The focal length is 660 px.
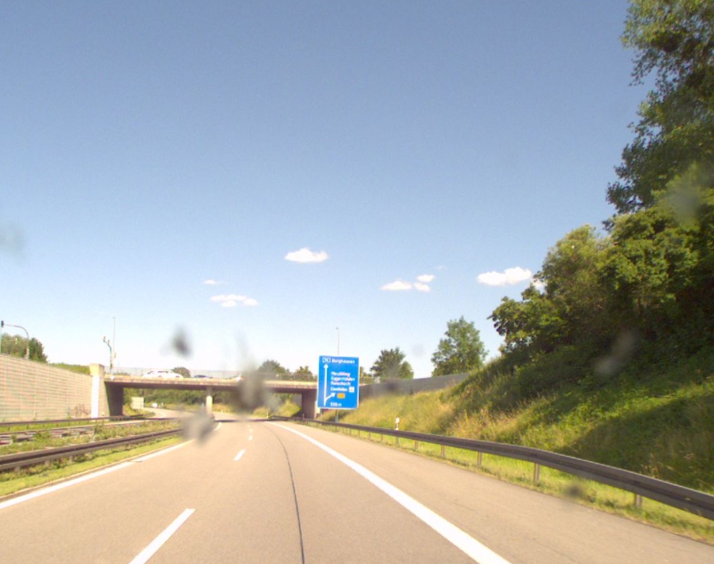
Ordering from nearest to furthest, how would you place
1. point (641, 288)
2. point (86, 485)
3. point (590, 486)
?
point (590, 486), point (86, 485), point (641, 288)

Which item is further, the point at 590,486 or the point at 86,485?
the point at 86,485

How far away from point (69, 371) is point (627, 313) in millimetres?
62380

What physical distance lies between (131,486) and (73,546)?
6.77 m

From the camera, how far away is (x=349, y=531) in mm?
7958

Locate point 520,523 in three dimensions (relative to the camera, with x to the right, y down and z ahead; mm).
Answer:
(2129, 3159, 8572)

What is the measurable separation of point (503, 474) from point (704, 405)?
5.40 m

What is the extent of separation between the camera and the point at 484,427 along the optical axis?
28525mm

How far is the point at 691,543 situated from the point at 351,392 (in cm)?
6880

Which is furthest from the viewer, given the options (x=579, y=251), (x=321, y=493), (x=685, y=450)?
(x=579, y=251)

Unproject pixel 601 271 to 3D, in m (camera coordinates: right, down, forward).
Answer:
(8.24, -0.13, 24.38)

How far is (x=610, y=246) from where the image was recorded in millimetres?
28614

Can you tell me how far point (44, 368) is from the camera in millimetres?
62202

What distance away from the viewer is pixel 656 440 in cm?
1653

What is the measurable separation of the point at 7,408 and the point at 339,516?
5239 centimetres

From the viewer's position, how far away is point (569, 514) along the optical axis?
30.6 ft

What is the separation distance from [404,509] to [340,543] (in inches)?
112

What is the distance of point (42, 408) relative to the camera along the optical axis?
202 feet

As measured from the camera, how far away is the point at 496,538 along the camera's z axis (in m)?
7.62

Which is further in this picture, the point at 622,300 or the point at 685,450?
the point at 622,300

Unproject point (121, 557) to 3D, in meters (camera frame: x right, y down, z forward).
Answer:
(-2.57, 2.92, 6.49)

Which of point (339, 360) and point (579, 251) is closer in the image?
point (579, 251)

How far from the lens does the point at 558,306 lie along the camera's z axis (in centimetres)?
3515
